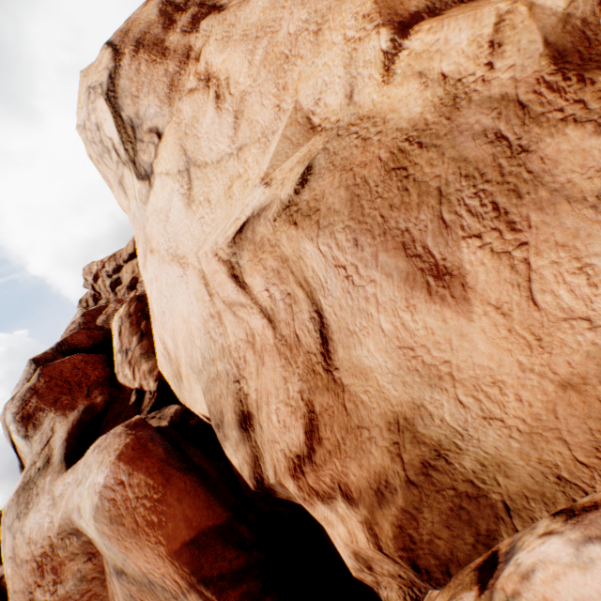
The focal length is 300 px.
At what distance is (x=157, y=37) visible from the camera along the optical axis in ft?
22.6

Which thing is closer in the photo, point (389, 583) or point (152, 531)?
point (389, 583)

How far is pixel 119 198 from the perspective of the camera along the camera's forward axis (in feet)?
27.1

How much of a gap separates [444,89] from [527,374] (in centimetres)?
261

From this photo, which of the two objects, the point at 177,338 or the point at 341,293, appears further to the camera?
the point at 177,338

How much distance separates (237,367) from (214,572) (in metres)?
2.51

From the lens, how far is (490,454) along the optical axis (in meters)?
2.47

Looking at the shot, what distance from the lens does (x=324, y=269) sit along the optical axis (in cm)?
287

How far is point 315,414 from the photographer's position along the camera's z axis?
3189 mm

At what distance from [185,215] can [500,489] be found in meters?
5.83

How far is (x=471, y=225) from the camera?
2.36m

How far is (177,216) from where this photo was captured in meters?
5.73

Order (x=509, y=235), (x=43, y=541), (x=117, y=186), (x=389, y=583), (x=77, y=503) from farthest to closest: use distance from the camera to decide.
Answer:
(x=117, y=186) → (x=43, y=541) → (x=77, y=503) → (x=389, y=583) → (x=509, y=235)

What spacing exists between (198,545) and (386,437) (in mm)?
2901

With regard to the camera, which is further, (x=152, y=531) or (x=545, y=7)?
(x=152, y=531)

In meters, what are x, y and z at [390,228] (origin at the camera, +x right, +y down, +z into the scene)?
(0.78, -0.62, 2.61)

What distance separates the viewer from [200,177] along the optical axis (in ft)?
17.4

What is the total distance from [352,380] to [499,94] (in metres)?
2.80

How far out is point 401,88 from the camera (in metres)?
3.10

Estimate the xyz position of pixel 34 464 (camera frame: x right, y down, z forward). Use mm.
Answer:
(-6198, 3815, 6996)

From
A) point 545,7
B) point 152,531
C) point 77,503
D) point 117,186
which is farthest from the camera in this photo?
point 117,186

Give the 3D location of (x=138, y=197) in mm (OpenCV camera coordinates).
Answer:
(-3965, -2517, 7355)

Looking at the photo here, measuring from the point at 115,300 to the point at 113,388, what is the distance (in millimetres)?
6243
